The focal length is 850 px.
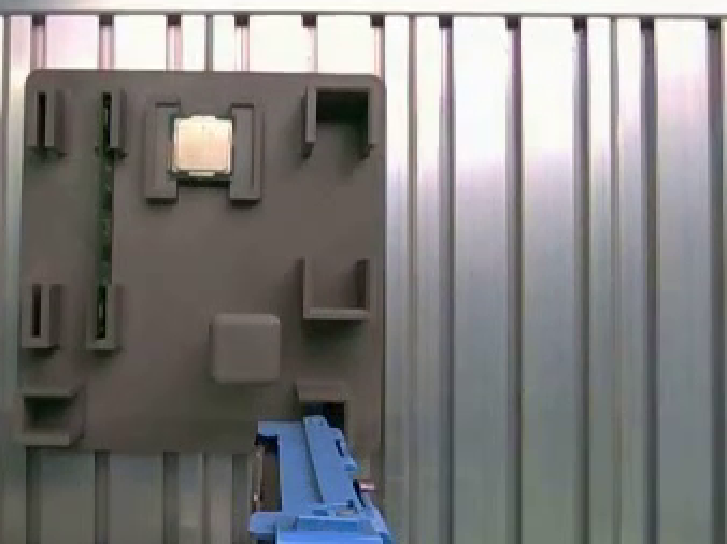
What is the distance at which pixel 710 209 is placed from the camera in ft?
1.707

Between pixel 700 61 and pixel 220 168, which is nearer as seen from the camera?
pixel 220 168

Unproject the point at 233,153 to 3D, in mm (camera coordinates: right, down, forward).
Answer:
(-73, -66, 469)

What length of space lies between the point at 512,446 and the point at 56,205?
11.66 inches

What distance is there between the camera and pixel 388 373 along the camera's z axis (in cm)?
49.7

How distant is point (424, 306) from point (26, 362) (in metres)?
0.228

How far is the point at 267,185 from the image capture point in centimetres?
48.1

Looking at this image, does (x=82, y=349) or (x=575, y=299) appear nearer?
(x=82, y=349)

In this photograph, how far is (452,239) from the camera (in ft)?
1.647

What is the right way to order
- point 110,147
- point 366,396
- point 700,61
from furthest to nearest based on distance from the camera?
point 700,61, point 366,396, point 110,147

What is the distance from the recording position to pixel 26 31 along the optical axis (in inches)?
18.64

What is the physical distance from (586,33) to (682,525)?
0.293 m

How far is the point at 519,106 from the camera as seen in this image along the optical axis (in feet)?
1.670

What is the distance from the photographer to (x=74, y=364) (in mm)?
465

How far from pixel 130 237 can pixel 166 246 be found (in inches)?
0.84

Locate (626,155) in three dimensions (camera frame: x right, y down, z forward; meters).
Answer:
(0.152, -0.068, 0.515)

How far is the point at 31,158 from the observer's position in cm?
46.6

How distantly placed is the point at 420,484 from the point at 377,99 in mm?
220

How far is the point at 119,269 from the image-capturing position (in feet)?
1.540

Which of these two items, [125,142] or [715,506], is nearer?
[125,142]

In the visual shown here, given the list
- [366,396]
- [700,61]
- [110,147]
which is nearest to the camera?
[110,147]

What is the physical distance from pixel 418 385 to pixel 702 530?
18.6cm

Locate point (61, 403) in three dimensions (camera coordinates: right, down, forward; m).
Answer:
(-0.163, 0.071, 0.446)
